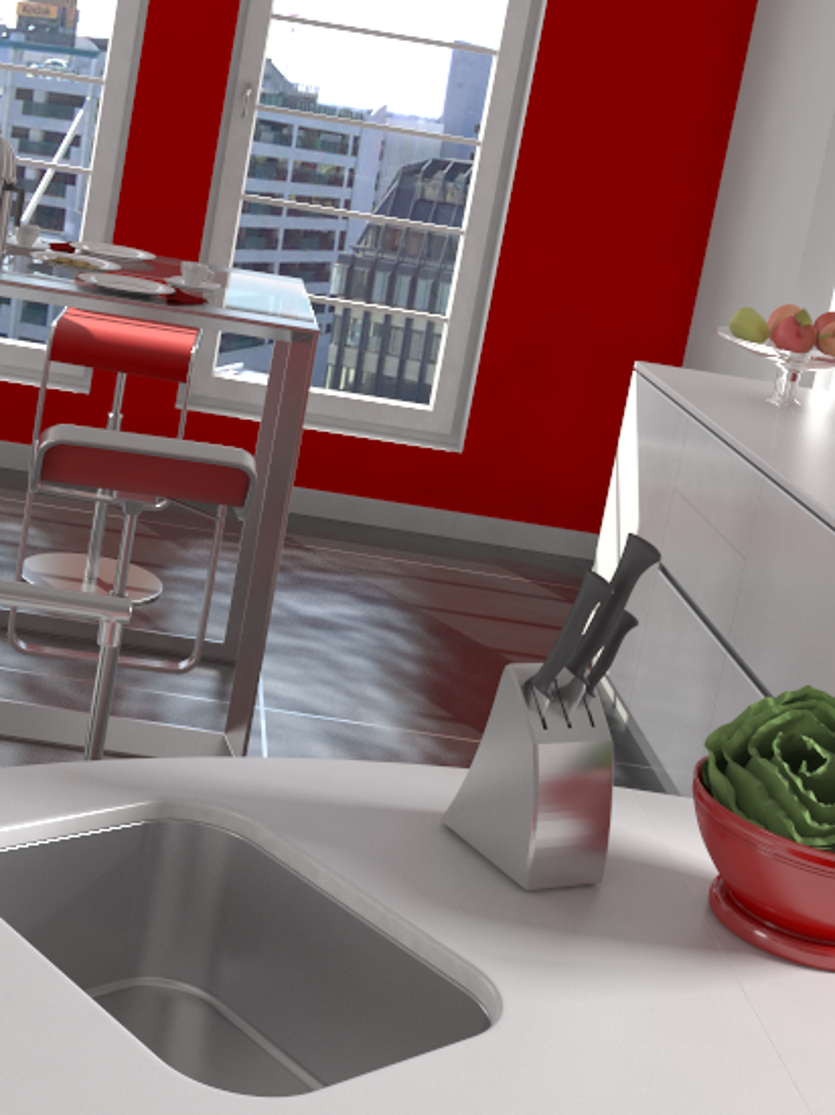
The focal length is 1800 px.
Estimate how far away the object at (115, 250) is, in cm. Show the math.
Opposite edges: (76, 245), (153, 261)
True span ≈ 19.4 cm
Span in pixels = √((153 − 76)² + (261 − 245)²) = 79 px
Distance = focal length × true span / span in pixels = 1800 × 19.4 / 79 = 442.0 cm
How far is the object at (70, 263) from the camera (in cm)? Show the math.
Opposite edges: (30, 257), (122, 267)
True span ≈ 21.1 cm
Span in pixels = √((122 − 30)² + (267 − 257)²) = 93 px
Distance = focal length × true span / span in pixels = 1800 × 21.1 / 93 = 408.4 cm
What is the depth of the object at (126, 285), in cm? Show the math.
Opposite edges: (78, 277), (174, 292)
True span ≈ 21.1 cm
Span in pixels = √((174 − 78)² + (292 − 277)²) = 97 px
Distance = focal length × true span / span in pixels = 1800 × 21.1 / 97 = 391.5 cm
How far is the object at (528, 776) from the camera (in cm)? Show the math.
Opposite edges: (528, 664), (528, 891)
True span ≈ 20.7 cm
Span in pixels = 891 − 664 = 227 px
Distance = focal length × true span / span in pixels = 1800 × 20.7 / 227 = 164.1 cm
